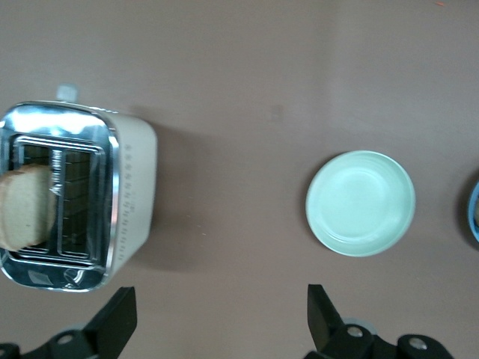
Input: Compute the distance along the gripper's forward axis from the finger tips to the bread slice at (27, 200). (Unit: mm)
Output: 189 mm
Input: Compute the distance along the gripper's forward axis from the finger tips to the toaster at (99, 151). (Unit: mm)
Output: 198 mm
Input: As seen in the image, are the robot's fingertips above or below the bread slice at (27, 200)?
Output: Below
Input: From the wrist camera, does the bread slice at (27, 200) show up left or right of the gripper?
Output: Left
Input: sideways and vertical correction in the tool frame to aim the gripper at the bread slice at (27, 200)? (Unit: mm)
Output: Left 252 mm and up 24 mm
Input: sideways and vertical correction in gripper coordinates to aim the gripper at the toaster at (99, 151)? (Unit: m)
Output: Left 0.165 m and up 0.084 m
